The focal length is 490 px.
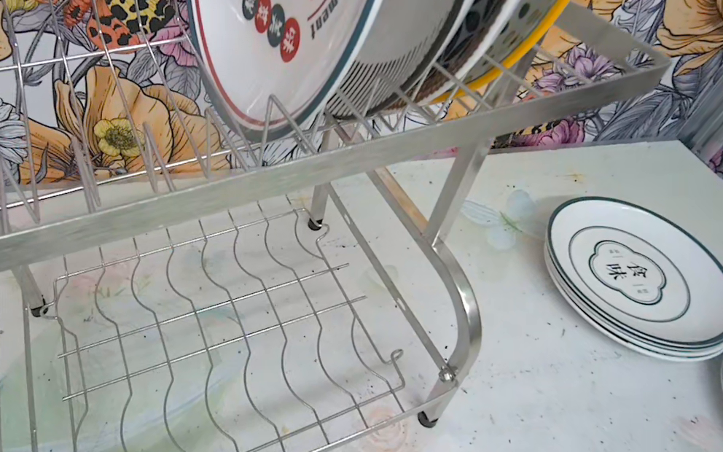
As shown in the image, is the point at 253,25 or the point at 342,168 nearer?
the point at 342,168

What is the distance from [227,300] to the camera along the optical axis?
0.489 m

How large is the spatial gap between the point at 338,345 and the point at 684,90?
25.39 inches

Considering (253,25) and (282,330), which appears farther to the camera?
(282,330)

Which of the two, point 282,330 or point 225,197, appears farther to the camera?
point 282,330

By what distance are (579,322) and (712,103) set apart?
46.5 centimetres

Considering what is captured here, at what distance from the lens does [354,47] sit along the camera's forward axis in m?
0.159

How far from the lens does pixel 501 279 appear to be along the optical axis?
58.9 centimetres

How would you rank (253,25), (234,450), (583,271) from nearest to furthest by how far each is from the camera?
(253,25)
(234,450)
(583,271)

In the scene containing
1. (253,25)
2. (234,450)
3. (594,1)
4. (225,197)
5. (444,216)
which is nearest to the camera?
(225,197)

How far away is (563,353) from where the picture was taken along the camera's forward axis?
541mm

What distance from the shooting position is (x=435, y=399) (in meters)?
0.406

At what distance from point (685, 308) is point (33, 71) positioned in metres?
0.713

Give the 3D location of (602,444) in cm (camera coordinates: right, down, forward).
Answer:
(19.9, 17.7, 48.6)

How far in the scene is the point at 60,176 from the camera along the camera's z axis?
0.559 meters

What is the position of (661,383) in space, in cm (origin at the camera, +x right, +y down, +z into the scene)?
(27.2, 14.0, 54.4)

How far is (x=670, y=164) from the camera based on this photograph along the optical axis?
0.799 m

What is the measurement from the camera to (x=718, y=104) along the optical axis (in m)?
0.844

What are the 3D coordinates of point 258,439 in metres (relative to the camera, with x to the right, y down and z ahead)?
(-0.090, 0.170, 0.410)

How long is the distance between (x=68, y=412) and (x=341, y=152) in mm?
376

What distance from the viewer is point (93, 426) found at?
0.378 metres

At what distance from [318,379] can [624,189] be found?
0.501 metres

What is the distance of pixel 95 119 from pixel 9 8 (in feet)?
0.456
